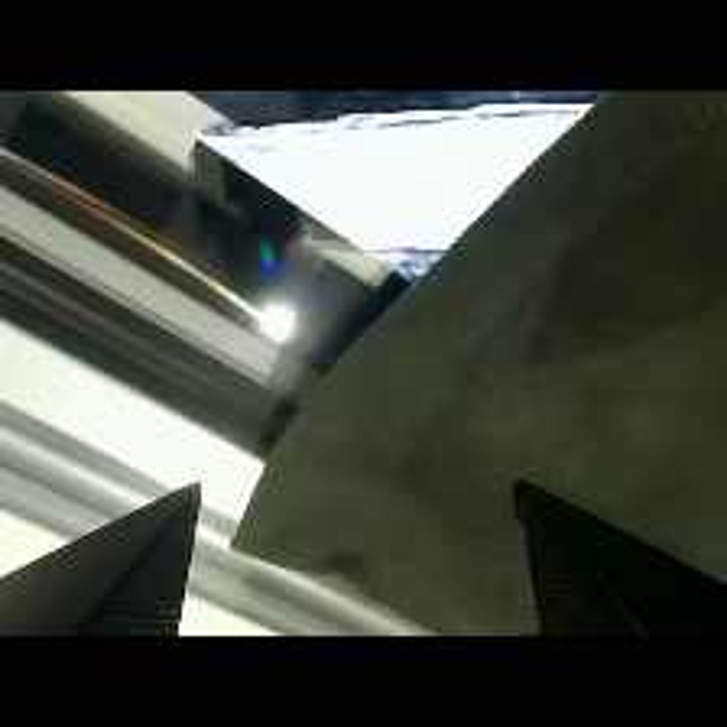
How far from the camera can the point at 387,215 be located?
0.21m

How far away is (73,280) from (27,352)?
1.13 inches

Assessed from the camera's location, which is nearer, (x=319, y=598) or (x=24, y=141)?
(x=24, y=141)

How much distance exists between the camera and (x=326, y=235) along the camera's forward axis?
22.1cm

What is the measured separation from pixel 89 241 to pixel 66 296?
2.0cm

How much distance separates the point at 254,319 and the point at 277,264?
21 mm

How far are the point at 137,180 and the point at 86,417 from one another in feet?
0.27

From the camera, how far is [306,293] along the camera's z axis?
235 mm

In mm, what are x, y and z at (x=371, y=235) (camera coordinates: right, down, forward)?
(9, -39, 214)

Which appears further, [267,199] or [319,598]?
[319,598]

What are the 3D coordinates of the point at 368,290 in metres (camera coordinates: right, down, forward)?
(0.009, -0.026, 0.234)

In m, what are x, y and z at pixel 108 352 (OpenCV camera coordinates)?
(-0.071, -0.008, 0.242)

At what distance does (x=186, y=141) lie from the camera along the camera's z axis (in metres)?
0.20

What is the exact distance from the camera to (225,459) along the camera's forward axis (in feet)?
0.87

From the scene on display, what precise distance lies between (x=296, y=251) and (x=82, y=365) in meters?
0.08

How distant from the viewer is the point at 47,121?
19.9cm

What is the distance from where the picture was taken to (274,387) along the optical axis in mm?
254

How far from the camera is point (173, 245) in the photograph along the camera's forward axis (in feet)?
0.73

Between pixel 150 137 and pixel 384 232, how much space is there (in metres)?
0.07

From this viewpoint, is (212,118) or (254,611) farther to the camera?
(254,611)

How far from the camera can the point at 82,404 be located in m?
0.25
